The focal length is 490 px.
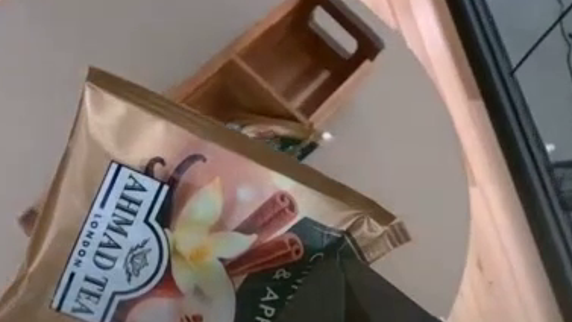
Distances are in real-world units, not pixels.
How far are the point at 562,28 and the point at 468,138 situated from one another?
1.80 meters

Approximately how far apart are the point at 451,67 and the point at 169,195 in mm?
392

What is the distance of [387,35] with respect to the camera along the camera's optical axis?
43.8 cm

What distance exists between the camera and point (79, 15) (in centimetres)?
35.0

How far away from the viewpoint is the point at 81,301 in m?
0.11

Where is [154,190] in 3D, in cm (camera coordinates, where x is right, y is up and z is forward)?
(-3.0, -0.7, 11.3)

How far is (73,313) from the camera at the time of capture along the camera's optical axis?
11.2 cm

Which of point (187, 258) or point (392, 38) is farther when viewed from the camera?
point (392, 38)

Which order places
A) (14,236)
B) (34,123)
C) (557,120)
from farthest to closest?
(557,120) > (34,123) > (14,236)

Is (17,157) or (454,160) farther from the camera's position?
(454,160)

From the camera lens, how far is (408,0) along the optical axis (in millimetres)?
464

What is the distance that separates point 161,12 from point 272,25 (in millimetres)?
90

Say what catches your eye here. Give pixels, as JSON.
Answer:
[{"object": "wooden tray", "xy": [266, 66]}]

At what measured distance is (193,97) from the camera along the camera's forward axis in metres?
0.31

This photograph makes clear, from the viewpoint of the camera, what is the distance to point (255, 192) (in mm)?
113

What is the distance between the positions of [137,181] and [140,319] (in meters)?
0.03

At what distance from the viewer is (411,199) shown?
0.38 m

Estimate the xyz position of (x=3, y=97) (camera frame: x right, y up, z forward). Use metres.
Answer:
(-0.177, 0.039, 0.313)
